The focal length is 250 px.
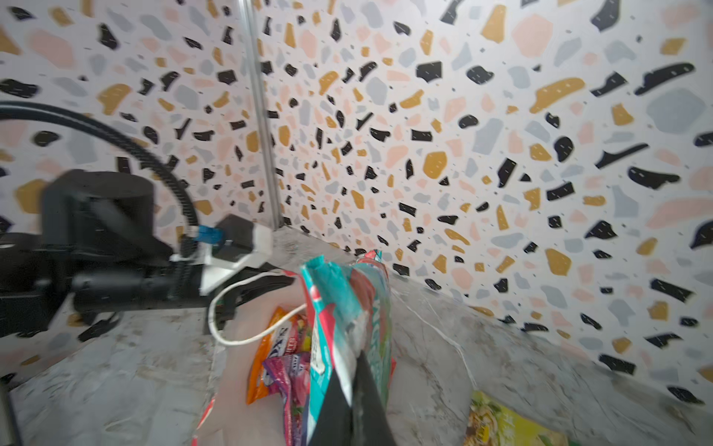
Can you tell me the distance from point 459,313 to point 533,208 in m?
0.29

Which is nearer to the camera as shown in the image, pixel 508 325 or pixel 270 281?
pixel 270 281

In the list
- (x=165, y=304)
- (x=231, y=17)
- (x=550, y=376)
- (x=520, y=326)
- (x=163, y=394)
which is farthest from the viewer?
(x=231, y=17)

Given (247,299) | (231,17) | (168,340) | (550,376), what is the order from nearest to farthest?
1. (247,299)
2. (550,376)
3. (168,340)
4. (231,17)

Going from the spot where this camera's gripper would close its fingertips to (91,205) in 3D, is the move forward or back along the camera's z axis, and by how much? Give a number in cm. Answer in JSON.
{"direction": "forward", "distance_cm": 10.0}

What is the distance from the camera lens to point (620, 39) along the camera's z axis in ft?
1.21

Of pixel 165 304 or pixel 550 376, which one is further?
pixel 550 376

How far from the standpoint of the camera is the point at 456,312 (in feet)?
2.12

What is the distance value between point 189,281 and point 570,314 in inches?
28.62

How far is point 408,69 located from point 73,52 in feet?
2.20

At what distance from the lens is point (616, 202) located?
43.8 centimetres

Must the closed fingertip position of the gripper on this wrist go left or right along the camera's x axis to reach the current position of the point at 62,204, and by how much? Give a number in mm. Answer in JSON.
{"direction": "left", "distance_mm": 223}

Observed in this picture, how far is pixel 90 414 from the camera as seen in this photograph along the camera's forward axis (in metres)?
0.45

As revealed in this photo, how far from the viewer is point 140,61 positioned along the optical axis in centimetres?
56.7

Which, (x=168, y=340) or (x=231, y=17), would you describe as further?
(x=231, y=17)

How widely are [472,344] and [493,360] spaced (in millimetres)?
48

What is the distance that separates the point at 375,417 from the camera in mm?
63

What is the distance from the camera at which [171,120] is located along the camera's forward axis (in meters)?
0.65

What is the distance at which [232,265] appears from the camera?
0.23 meters

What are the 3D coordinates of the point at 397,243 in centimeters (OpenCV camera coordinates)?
(13.9, 6.2, 74.7)

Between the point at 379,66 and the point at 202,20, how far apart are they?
47.7 cm

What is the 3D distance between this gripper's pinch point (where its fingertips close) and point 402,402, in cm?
47.0

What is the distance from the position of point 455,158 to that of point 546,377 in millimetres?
465

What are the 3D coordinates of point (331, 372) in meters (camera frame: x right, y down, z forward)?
(-0.006, 0.044, 0.078)

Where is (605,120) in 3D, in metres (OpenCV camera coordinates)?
(0.419, -0.156, 0.409)

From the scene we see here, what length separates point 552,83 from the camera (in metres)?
0.43

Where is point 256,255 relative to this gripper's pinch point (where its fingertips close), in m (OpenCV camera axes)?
(-0.085, -0.022, 0.133)
